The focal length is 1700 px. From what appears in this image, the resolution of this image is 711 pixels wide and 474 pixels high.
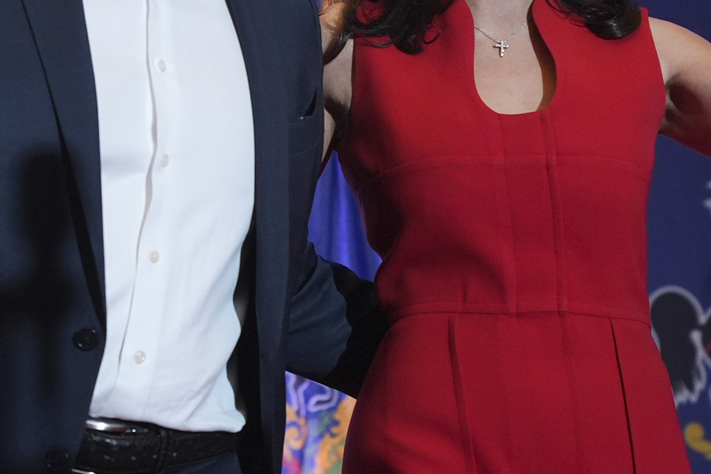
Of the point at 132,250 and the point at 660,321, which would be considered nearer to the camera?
the point at 132,250

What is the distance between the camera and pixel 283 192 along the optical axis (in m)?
1.75

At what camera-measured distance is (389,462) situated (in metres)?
1.97

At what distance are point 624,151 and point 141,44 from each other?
0.68 meters

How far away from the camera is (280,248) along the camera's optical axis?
1739 mm

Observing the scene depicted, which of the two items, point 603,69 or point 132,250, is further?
point 603,69

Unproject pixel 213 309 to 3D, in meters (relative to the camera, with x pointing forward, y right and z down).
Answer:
(1.70, -0.14, 0.07)

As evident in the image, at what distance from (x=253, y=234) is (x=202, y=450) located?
0.23 meters

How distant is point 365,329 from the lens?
210 centimetres

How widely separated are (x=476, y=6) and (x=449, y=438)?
586 millimetres

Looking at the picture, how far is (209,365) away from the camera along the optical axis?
1676 millimetres

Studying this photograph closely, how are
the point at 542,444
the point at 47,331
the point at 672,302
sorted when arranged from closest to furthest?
the point at 47,331 → the point at 542,444 → the point at 672,302

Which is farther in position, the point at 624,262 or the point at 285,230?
the point at 624,262

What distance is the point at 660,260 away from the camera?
4.73 metres

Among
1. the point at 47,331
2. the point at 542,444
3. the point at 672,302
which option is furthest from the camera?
the point at 672,302

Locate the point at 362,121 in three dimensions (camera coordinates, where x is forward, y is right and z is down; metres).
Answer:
(2.12, 0.01, -0.14)

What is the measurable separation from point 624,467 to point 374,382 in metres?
0.30

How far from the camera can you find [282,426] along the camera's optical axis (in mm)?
1797

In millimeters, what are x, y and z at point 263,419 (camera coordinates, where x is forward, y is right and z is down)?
(1721, -93, 183)

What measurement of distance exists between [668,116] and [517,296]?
0.44m

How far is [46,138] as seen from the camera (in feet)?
5.17

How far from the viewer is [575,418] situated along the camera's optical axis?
198cm

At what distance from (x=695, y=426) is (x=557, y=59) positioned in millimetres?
2714
